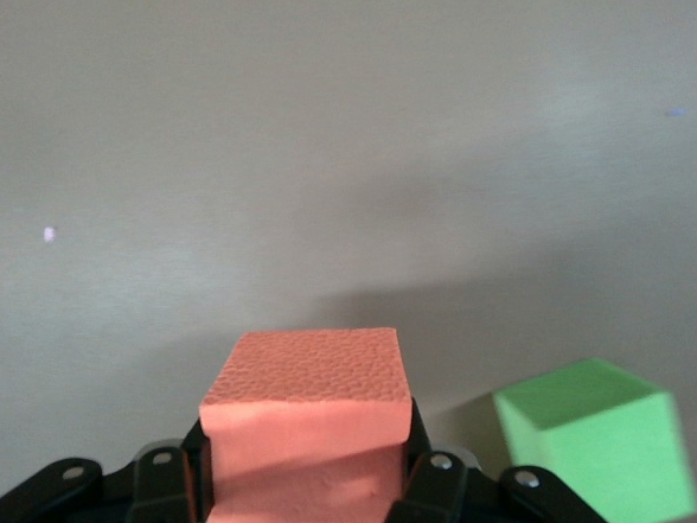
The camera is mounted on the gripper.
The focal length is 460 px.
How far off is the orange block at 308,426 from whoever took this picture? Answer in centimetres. I'd estimate 12.8 cm.
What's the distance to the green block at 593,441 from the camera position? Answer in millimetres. That's 209 mm.
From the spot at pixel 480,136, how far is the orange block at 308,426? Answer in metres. Around 0.194 m.
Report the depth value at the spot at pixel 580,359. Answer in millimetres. Close to 268 mm.
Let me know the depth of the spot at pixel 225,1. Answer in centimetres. About 24.9 cm.
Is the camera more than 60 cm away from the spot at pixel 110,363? No.
